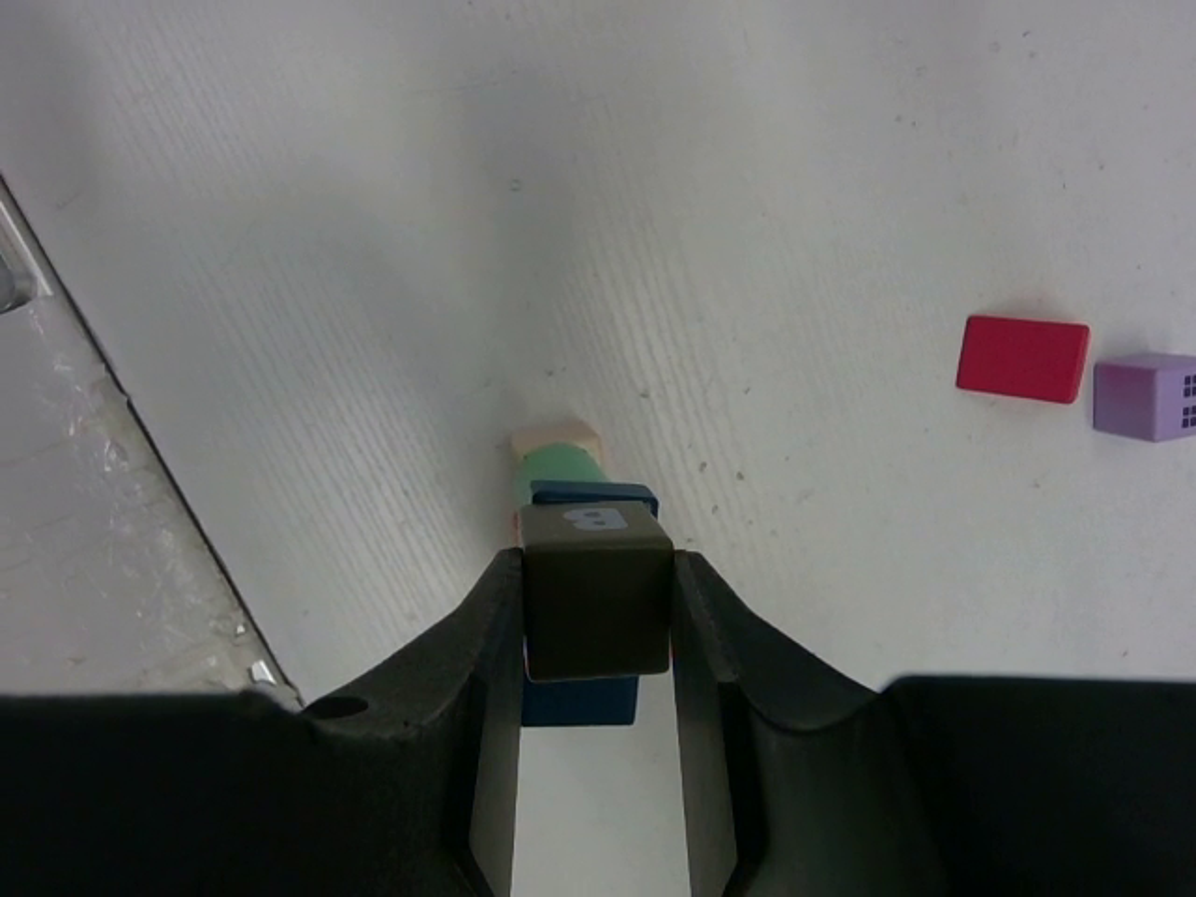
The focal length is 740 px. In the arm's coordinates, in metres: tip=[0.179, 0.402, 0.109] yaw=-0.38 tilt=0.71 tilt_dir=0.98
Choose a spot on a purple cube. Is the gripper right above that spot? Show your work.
Purple cube: at (1144, 391)
Spot straight below the gripper: (605, 548)
Offset right in the image ≈ 0.232 m
Offset up in the image ≈ 0.017 m
Image right, in the arm's axes = (cos(yaw), sin(yaw)) = (cos(-0.38), sin(-0.38)) = (0.929, -0.371)
Image up, in the arm's axes = (-sin(yaw), cos(yaw)) = (0.371, 0.929)
Move = offset right × image right + offset up × image up = 0.232 × (0.929, -0.371) + 0.017 × (0.371, 0.929) = (0.222, -0.070) m
New position = tip + move = (0.179, 0.402) + (0.222, -0.070) = (0.401, 0.332) m
Distance to move = √(0.222² + (-0.070)²) = 0.233 m
Lined up (within 0.02 m)? 0.233 ≥ 0.02, so no
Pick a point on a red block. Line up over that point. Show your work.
Red block: at (1023, 359)
Spot straight below the gripper: (605, 548)
Offset right in the image ≈ 0.181 m
Offset up in the image ≈ 0.030 m
Image right, in the arm's axes = (cos(yaw), sin(yaw)) = (cos(-0.38), sin(-0.38)) = (0.929, -0.371)
Image up, in the arm's axes = (-sin(yaw), cos(yaw)) = (0.371, 0.929)
Move = offset right × image right + offset up × image up = 0.181 × (0.929, -0.371) + 0.030 × (0.371, 0.929) = (0.179, -0.039) m
New position = tip + move = (0.179, 0.402) + (0.179, -0.039) = (0.358, 0.363) m
Distance to move = √(0.179² + (-0.039)²) = 0.183 m
Lined up already (within 0.02 m)? 0.183 ≥ 0.02, so no
